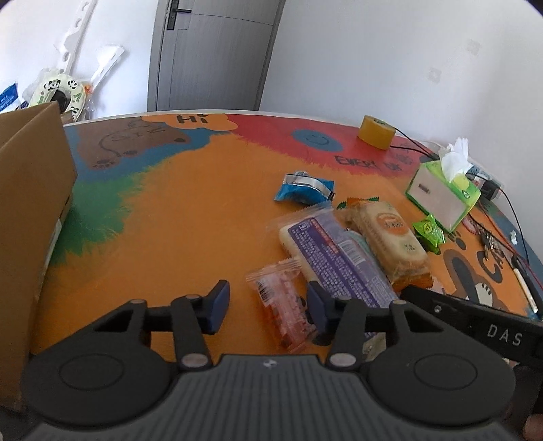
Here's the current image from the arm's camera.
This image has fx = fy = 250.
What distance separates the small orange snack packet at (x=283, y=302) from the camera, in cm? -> About 15.0 centimetres
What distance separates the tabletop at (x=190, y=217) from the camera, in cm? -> About 21.7 centimetres
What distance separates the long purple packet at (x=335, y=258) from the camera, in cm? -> About 17.5 centimetres
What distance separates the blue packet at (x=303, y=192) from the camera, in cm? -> About 25.0 centimetres
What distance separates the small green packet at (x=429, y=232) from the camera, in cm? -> About 24.7 centimetres
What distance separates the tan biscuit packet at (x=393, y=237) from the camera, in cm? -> About 18.3 centimetres
